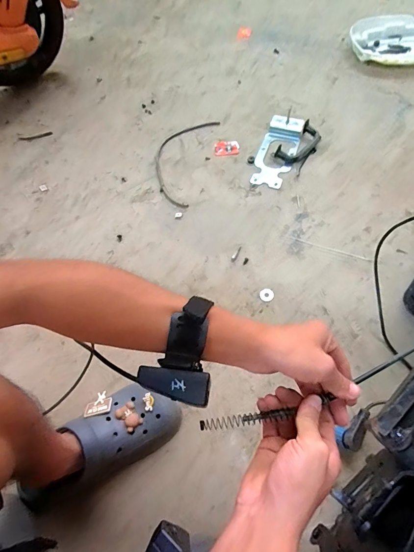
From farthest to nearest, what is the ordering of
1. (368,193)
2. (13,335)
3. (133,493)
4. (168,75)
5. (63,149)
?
(168,75) → (63,149) → (368,193) → (13,335) → (133,493)

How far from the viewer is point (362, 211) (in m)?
0.780

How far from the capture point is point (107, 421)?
508mm

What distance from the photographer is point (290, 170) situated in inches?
33.49

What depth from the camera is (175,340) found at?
11.65 inches

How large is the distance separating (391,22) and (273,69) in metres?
0.461

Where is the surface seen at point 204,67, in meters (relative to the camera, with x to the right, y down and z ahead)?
(-0.009, -0.721, 1.105)

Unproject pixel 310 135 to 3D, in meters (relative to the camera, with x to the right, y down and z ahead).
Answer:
(0.293, -0.397, 0.901)

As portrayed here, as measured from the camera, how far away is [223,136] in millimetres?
935

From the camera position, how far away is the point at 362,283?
67.6cm

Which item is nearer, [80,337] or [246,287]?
[80,337]

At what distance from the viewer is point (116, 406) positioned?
530mm

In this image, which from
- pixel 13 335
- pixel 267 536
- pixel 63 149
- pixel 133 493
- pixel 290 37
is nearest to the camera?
pixel 267 536

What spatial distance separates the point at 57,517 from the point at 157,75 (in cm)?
122.2

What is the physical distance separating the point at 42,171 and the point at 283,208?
0.657m

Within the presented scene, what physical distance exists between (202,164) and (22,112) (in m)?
0.612

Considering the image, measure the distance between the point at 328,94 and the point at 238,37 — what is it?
0.466m

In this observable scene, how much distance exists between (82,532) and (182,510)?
6.12 inches

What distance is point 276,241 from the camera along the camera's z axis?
0.743 m

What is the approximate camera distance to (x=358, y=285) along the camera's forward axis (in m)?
0.675

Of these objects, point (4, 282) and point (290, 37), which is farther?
point (290, 37)

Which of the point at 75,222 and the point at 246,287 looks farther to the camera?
the point at 75,222

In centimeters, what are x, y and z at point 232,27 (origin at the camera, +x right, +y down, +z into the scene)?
(10.0, -96.4, 123.5)
